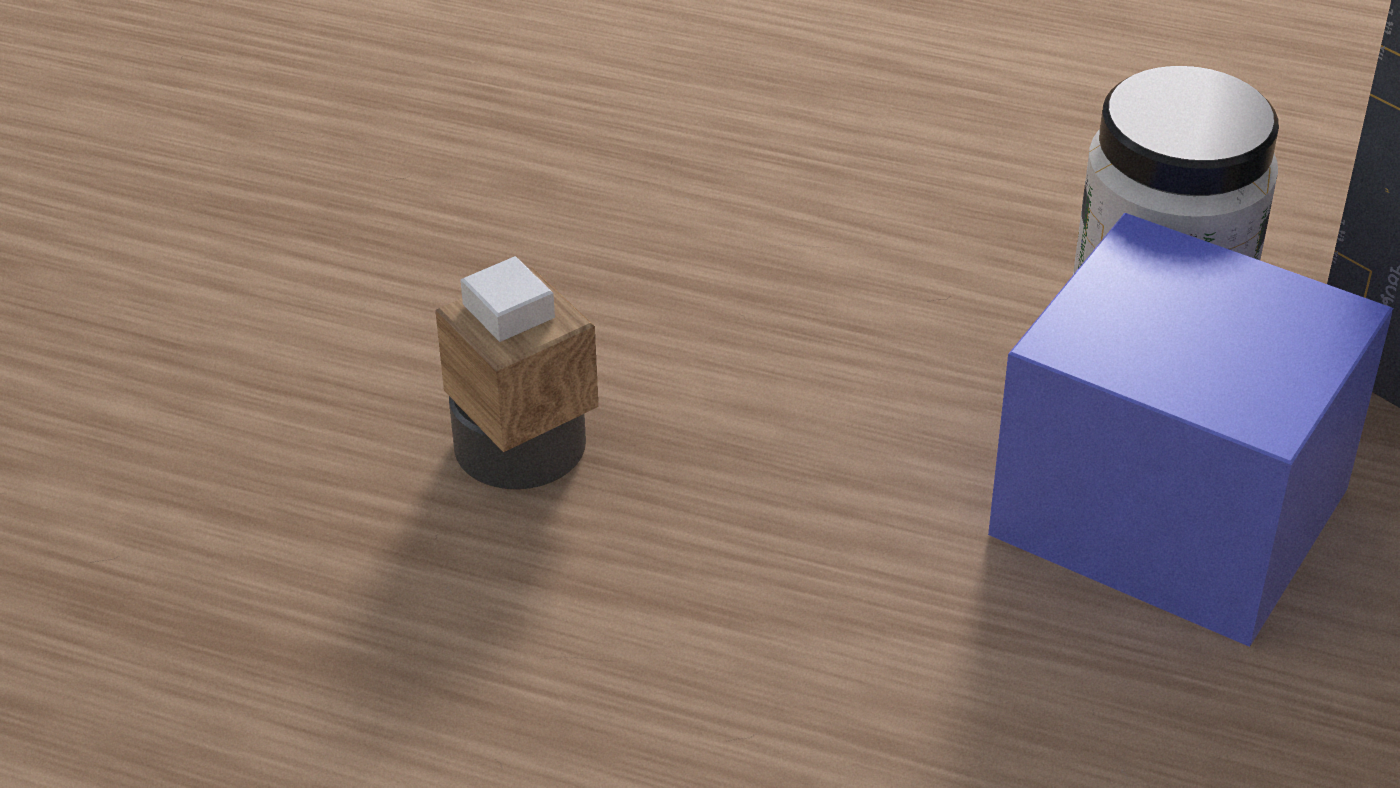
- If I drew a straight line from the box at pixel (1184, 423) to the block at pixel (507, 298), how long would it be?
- Approx. 22.1 cm.
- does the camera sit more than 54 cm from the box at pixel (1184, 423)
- Yes.
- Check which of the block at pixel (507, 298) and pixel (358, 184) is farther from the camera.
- Pixel (358, 184).
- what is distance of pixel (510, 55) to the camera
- Approx. 100.0 cm.
